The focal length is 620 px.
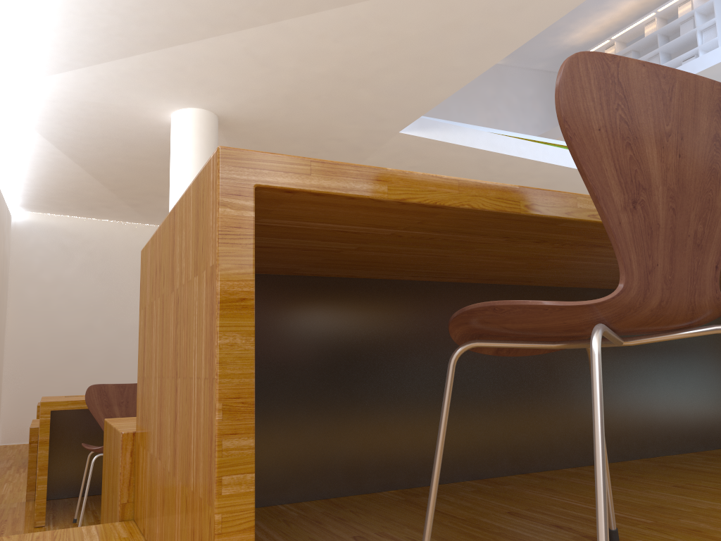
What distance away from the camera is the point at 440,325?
1.77 m

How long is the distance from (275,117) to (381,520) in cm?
513

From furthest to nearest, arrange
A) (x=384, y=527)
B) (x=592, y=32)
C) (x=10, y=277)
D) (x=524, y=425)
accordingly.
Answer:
(x=592, y=32), (x=10, y=277), (x=524, y=425), (x=384, y=527)

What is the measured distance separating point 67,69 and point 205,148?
1.26 m

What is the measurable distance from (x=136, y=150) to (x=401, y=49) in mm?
3189

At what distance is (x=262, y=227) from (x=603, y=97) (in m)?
0.56

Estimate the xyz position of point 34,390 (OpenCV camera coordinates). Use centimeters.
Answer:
(-451, 166, 863)

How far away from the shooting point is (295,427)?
1539 millimetres

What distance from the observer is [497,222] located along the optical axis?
3.47ft

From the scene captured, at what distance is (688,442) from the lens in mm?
2146

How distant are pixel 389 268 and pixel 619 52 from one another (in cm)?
1189

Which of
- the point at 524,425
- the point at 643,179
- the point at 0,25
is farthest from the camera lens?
the point at 0,25

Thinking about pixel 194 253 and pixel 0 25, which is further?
pixel 0 25

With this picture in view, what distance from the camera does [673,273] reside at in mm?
805

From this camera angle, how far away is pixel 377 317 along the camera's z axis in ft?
5.52

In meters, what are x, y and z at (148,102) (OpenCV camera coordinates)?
(-1.87, -1.48, 5.51)

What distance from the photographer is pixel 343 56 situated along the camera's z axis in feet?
16.4

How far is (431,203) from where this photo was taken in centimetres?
93

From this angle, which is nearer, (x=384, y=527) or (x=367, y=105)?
(x=384, y=527)

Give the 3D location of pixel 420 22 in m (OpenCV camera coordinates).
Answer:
(0.45, -1.84, 4.62)

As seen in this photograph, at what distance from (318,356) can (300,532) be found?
0.46 m

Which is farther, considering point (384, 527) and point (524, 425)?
point (524, 425)

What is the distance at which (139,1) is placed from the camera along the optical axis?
13.4 feet
